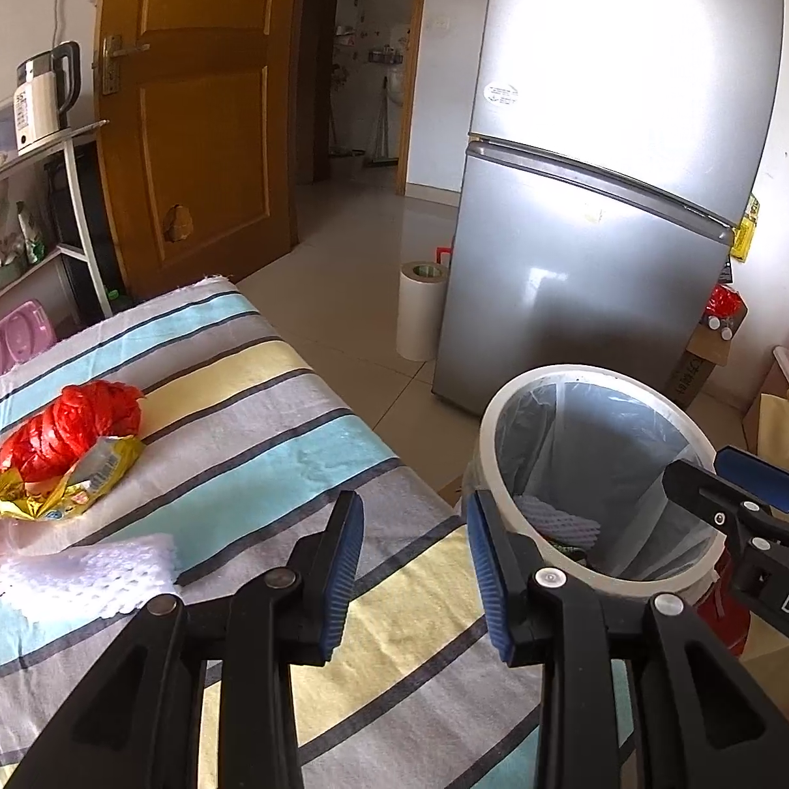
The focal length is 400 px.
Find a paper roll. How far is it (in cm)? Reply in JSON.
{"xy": [419, 309], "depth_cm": 99.6}
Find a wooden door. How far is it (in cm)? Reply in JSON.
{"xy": [195, 117], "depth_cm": 85.2}
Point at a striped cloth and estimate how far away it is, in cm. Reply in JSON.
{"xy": [267, 411], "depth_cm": 24.9}
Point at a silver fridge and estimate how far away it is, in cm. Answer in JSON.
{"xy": [606, 201], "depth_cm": 52.6}
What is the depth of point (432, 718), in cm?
12.9
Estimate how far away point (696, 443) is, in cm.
32.4
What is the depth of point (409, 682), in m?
0.14
